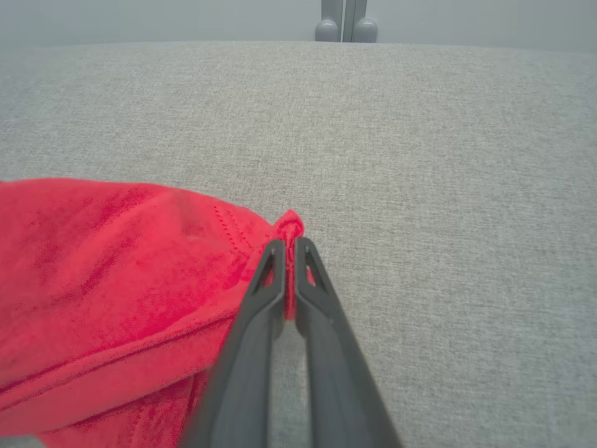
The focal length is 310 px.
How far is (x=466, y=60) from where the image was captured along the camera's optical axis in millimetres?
257

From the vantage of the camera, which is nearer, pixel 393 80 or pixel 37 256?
pixel 37 256

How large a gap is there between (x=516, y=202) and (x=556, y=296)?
0.055 m

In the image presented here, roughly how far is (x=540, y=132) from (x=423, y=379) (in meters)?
0.181

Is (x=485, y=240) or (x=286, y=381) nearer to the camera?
(x=286, y=381)

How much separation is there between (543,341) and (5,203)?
0.860 feet

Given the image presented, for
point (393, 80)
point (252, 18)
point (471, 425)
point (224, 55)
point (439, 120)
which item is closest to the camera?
point (471, 425)

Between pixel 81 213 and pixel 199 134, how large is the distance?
3.88 inches

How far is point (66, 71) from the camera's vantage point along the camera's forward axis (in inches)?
10.65

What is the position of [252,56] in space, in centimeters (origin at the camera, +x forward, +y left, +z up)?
(27.2, 4.2, 15.0)

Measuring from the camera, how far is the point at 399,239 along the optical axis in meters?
0.169

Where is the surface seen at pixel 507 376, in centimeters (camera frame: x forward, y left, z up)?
(13.7, -9.1, -6.6)

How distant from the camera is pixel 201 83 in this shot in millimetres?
248

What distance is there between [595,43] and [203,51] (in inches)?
25.52

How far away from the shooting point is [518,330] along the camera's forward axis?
14.6 cm

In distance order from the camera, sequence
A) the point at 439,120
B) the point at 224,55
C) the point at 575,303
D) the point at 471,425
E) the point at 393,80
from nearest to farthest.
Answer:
the point at 471,425
the point at 575,303
the point at 439,120
the point at 393,80
the point at 224,55

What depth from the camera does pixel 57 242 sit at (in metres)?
0.139

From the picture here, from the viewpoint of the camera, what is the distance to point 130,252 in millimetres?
139

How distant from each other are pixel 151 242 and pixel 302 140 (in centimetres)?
11.8

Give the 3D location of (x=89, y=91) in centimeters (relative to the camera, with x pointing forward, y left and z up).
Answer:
(24.9, 18.0, 11.5)

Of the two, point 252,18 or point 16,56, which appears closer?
point 16,56

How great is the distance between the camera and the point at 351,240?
0.169 meters

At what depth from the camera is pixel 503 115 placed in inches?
8.58
